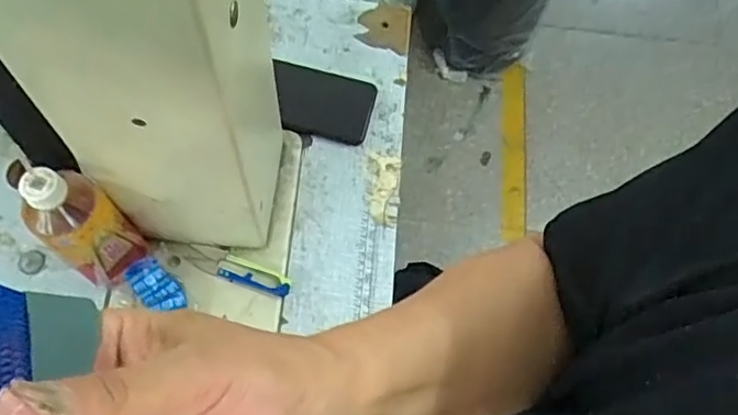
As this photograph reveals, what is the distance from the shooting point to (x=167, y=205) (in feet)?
1.946

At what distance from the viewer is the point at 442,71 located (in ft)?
5.202

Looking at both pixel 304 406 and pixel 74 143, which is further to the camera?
pixel 74 143

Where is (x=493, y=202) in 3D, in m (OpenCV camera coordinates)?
(0.302, -0.012, 1.519)

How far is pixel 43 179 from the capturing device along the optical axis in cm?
49.7

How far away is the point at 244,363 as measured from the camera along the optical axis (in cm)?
22.3

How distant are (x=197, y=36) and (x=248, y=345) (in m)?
0.202

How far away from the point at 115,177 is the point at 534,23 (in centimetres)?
112.8

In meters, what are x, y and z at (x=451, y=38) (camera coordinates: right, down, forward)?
(0.196, -0.398, 1.478)

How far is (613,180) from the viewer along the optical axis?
1.532 m

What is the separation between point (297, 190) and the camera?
71.5cm

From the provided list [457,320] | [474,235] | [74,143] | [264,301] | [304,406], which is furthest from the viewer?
[474,235]

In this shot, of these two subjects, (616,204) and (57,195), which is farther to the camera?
(57,195)

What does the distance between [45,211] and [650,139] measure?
1421 mm

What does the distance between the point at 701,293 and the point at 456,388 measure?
0.126 meters

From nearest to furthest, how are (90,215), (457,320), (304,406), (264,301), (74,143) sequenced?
(304,406)
(457,320)
(74,143)
(90,215)
(264,301)

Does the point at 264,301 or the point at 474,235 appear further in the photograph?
the point at 474,235

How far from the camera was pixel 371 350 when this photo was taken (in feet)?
0.920

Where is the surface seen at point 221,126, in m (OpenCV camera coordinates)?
(-0.106, -0.058, 0.449)

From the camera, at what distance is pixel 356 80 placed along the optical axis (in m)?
0.761

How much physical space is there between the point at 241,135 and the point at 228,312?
18.5 centimetres

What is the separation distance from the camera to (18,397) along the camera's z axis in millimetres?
173

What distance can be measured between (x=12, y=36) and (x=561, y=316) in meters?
0.361
